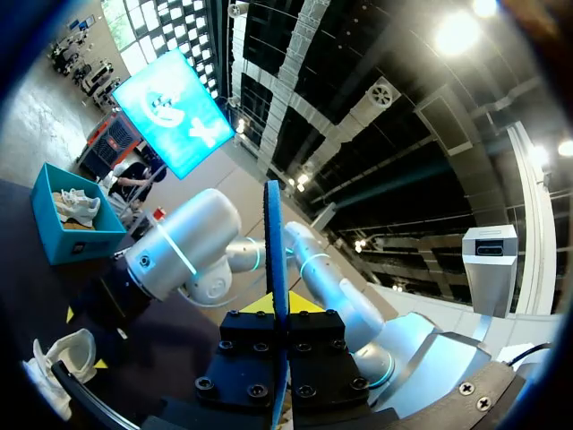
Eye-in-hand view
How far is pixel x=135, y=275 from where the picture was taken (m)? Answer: About 0.185 m
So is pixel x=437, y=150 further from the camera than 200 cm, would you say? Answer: Yes
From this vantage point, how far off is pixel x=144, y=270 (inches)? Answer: About 7.5 in
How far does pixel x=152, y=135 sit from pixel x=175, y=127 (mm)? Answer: About 195 mm
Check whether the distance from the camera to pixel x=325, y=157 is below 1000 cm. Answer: Yes
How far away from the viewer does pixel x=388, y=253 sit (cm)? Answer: About 801.0 cm
